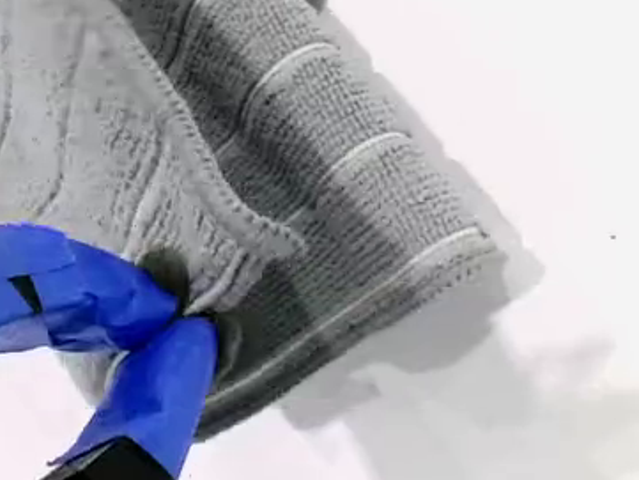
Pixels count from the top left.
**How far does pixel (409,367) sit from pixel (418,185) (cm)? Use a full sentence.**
Between pixel (418,185) and pixel (409,367), the distance is 6.1 centimetres.

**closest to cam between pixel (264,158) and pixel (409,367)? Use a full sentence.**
Of pixel (264,158) and pixel (409,367), the lower depth value goes to pixel (264,158).

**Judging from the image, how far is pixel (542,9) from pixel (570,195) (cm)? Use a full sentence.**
Between pixel (542,9) and pixel (570,195), the distance is 3.9 centimetres.

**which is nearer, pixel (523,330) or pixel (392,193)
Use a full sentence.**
Out of pixel (523,330) and pixel (392,193), closest to the camera is pixel (392,193).

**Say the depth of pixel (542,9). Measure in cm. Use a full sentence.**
Pixel (542,9) appears at a camera distance of 16.7 centimetres.

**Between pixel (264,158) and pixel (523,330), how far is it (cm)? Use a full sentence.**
The straight-line distance between pixel (523,330) and pixel (264,158) is 7.0 centimetres.

